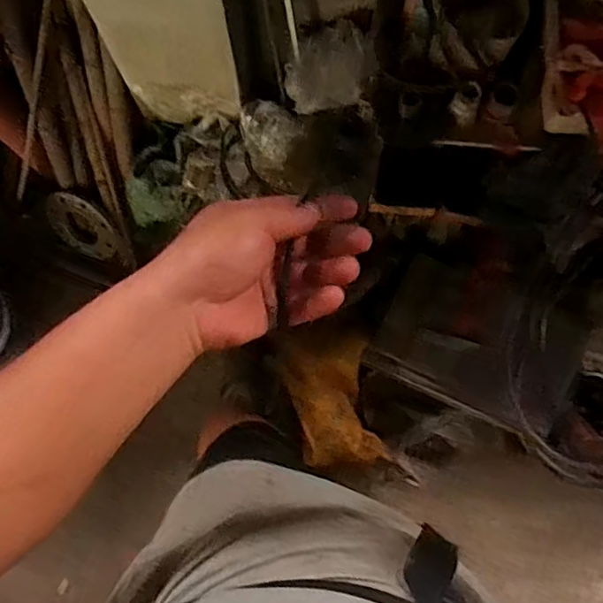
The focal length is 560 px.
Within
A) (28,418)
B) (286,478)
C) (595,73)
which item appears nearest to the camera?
(28,418)

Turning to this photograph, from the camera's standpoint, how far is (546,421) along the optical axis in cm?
138.8

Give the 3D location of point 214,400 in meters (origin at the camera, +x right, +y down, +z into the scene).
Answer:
(-0.215, 0.243, 1.389)

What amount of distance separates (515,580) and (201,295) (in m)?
1.412

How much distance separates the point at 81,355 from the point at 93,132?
1.134m

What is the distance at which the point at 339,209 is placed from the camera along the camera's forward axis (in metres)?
0.432

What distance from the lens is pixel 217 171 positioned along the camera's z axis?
134.0 cm

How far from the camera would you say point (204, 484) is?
0.685 meters

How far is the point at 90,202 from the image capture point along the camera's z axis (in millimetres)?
1470

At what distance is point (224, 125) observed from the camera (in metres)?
1.339

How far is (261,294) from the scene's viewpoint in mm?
398

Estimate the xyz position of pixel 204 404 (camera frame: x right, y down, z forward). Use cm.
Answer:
(-23.8, 25.3, 138.6)

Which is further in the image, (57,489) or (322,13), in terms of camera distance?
(322,13)

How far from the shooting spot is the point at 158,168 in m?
1.381

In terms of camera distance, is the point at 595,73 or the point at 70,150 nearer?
the point at 595,73

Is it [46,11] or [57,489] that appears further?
[46,11]

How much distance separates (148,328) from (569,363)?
4.033 ft

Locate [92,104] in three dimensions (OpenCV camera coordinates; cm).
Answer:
(-47.8, -45.0, 128.8)

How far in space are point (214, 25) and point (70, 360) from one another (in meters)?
0.894

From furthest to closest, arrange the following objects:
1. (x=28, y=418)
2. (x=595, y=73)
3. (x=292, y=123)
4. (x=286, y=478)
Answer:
(x=292, y=123) > (x=595, y=73) > (x=286, y=478) > (x=28, y=418)

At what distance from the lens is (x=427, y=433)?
1.405 meters

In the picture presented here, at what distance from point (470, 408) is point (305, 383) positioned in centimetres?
41.1

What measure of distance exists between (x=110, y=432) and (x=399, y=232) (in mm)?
1107
